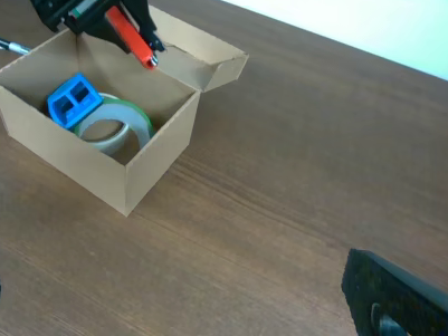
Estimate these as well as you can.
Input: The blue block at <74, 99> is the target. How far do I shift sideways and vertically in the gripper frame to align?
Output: 4.4 in to the left, then 2.4 in down.
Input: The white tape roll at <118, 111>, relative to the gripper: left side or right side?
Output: Left.
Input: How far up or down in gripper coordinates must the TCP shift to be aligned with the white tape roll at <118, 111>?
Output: 3.2 in down.
